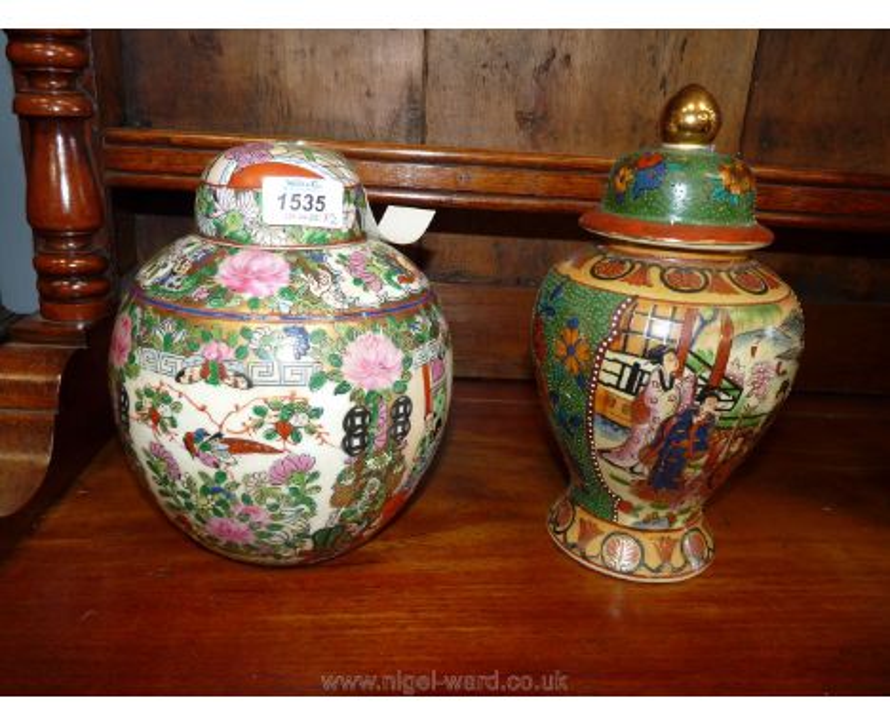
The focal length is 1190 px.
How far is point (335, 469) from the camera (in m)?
0.606
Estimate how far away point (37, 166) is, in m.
0.717
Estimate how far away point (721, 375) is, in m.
0.612
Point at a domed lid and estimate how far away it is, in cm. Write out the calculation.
Position in the image: (681, 187)
Edge pixels: (586, 229), (740, 160)
Apparent span = sqrt((740 - 586)^2 + (229 - 160)^2) = 169 px
Real span: about 9.0 cm
Depth = focal length * real span / apparent span = 1190 * 9.0 / 169 = 63.4 cm
